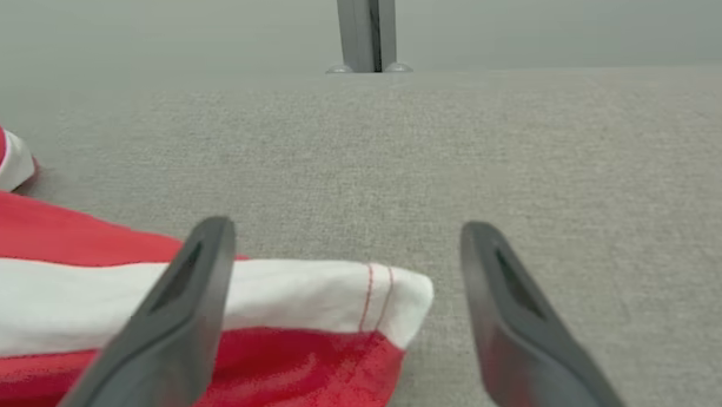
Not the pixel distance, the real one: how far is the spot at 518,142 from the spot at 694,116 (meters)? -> 0.097 m
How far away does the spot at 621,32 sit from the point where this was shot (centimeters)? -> 61.4 cm
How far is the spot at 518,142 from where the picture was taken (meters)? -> 0.281 m
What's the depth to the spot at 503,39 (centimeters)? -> 63.9 cm
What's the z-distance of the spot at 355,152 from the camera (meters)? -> 0.283 m
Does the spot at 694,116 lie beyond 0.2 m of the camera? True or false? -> True
